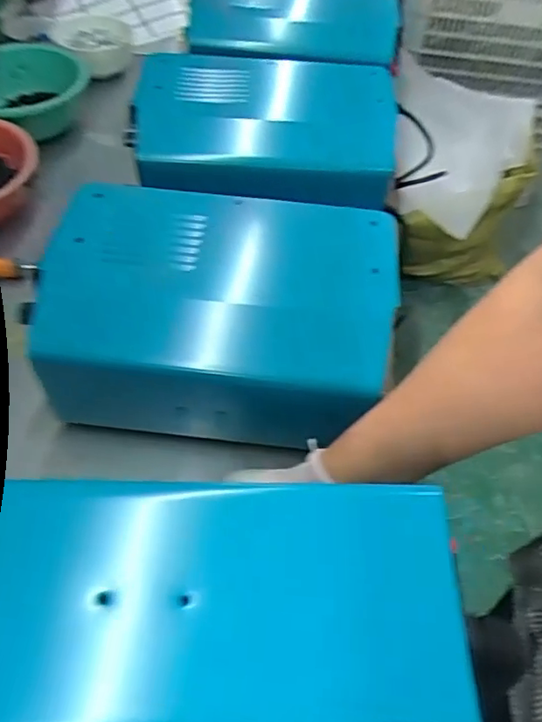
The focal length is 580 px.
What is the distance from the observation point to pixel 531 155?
6.509ft

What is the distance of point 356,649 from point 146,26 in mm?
1141

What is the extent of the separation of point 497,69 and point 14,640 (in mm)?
2101

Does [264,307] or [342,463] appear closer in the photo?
[342,463]

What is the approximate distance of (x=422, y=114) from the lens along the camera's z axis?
1.599 m

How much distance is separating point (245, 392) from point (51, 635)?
249 mm

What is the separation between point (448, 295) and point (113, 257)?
150.6 cm

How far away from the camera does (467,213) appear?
159.7cm

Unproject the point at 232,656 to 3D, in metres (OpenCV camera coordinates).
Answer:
(-0.016, 0.124, 0.242)

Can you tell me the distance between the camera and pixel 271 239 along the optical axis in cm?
52.2

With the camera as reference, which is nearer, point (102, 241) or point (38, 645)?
point (38, 645)

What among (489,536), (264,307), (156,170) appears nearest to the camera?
(264,307)

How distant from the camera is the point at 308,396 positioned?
452 millimetres

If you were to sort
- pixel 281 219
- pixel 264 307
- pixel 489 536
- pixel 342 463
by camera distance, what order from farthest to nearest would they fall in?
1. pixel 489 536
2. pixel 281 219
3. pixel 264 307
4. pixel 342 463

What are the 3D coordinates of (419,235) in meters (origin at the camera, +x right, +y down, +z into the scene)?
(0.406, -0.343, 1.577)

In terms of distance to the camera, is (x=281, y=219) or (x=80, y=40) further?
(x=80, y=40)

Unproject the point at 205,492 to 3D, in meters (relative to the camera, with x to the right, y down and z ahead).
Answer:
(-0.031, 0.063, 0.278)

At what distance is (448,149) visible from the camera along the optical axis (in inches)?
64.35

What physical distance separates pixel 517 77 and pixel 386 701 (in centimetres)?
208.2

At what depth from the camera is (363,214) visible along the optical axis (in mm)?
540

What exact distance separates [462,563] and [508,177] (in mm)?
1028

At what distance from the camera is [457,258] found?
1.718 metres

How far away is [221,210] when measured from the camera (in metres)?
0.538
